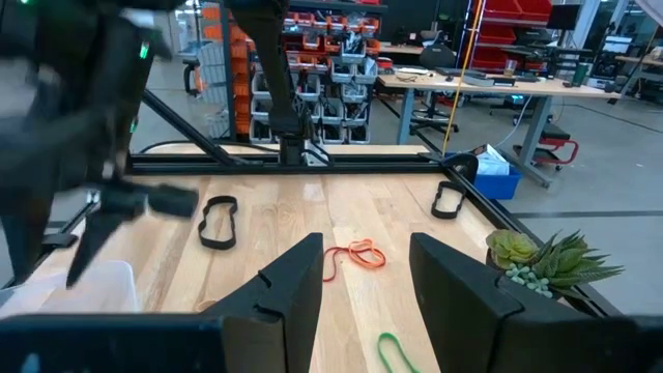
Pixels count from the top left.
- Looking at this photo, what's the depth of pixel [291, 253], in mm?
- 88 millimeters from the camera.
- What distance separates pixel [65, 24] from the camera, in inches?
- Estimated at 8.1 inches.
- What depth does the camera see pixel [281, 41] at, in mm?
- Looks like 547 millimeters.
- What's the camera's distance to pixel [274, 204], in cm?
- I'd estimate 63.4 centimeters.
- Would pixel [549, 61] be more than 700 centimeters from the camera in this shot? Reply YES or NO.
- NO
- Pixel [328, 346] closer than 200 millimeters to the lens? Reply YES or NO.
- NO
